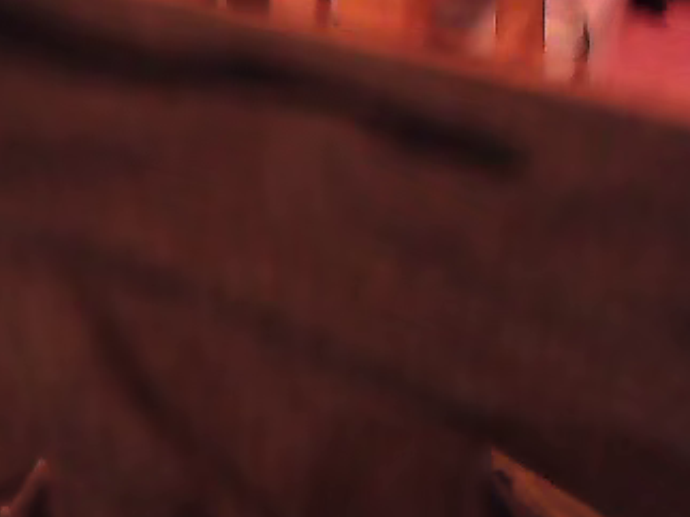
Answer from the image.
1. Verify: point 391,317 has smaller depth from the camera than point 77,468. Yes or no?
No
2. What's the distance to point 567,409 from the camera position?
253 millimeters
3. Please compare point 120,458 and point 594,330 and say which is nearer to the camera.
Point 120,458
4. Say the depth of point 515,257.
309 millimeters
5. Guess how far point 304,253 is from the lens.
297 millimeters
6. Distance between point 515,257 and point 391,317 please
53 millimeters
